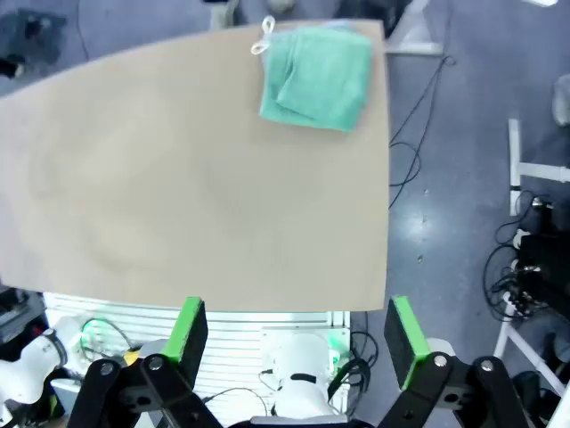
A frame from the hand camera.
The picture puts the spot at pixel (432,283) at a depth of 1.54 m.
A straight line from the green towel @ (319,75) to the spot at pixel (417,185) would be 1.08 m long.
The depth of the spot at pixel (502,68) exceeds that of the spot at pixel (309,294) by 0.62 m.
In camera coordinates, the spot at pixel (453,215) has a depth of 1.46 m.
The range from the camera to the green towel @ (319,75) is 0.55 m.
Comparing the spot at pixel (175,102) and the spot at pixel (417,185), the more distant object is the spot at pixel (417,185).
